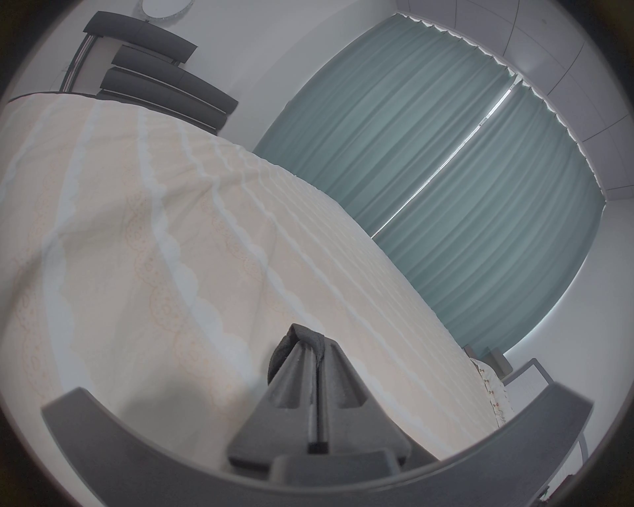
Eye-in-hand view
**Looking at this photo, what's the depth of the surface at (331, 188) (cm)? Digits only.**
146.5

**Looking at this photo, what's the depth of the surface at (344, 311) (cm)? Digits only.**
19.8

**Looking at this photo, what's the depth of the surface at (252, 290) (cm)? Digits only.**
12.6

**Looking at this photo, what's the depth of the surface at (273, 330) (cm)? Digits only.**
11.3

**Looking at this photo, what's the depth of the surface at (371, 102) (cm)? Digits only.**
119.2

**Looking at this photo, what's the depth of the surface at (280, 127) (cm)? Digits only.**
160.5

